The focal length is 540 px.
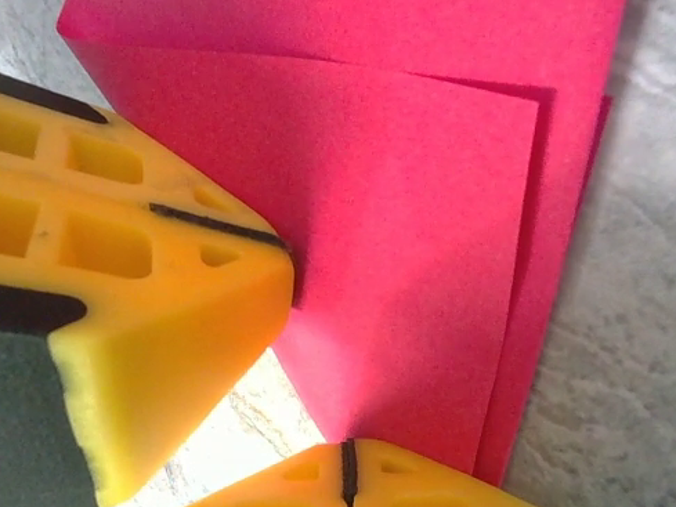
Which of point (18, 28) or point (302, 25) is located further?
point (18, 28)

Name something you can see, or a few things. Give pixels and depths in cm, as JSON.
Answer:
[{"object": "layered paper", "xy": [415, 196], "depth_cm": 6.8}]

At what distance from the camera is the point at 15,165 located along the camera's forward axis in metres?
0.068

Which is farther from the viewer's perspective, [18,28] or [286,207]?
[18,28]

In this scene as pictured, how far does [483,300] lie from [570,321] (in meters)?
0.010

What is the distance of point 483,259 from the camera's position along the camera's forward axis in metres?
0.065

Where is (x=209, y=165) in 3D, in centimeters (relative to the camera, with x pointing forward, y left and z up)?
(8.8, 2.1, 1.4)

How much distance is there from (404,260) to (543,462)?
3.3 centimetres

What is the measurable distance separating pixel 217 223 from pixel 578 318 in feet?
0.166

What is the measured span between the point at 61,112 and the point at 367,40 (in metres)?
0.049

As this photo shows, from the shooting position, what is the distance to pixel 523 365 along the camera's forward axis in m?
0.067

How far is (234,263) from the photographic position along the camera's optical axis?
2.95 inches

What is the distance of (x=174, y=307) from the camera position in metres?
0.063

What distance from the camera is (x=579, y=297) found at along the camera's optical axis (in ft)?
0.202

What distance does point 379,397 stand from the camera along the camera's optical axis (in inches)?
3.29

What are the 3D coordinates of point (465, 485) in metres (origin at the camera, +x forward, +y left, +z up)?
(0.073, -0.017, -0.032)

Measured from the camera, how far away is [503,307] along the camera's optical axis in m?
0.066
